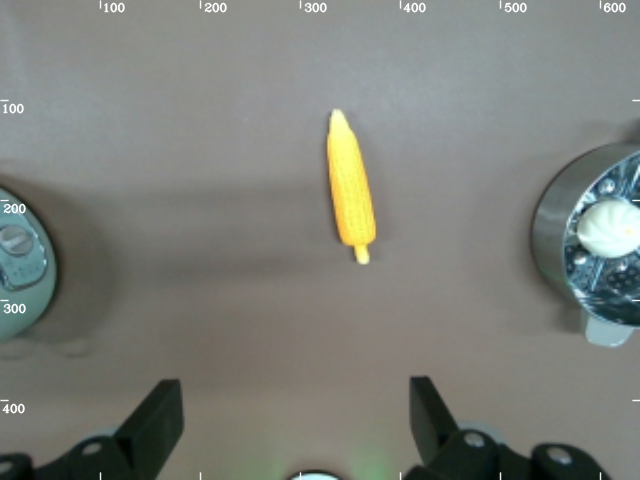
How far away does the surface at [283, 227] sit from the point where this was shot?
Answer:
21.8 in
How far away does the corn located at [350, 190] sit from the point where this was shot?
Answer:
19.4 in
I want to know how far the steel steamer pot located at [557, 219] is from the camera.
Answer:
19.2 in
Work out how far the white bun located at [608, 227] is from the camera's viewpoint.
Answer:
20.2 in
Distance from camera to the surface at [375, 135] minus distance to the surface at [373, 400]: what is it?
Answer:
-4.1 in
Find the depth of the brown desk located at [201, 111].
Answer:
20.4 in
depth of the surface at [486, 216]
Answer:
21.3 in
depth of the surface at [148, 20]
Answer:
19.3 in
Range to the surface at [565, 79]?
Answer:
19.4 in
